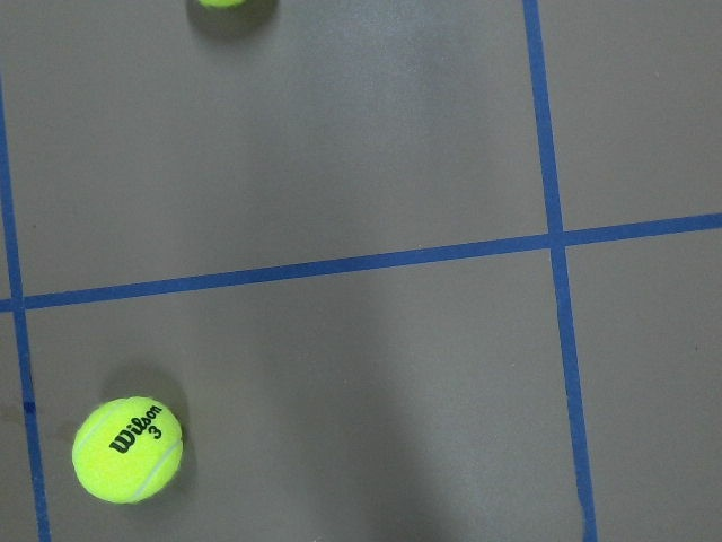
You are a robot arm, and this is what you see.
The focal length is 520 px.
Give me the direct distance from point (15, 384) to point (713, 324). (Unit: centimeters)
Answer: Just about 51.0 cm.
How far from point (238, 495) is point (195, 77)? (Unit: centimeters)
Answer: That's roughly 30.9 cm.
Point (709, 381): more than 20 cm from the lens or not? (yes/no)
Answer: yes
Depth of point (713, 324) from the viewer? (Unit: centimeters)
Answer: Close to 35.1 cm.
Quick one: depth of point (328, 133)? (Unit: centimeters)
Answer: Close to 37.3 cm.
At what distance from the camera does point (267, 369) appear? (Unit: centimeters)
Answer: Point (267, 369) sits about 38.1 cm away.
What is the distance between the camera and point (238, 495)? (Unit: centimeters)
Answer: Maybe 38.5 cm.
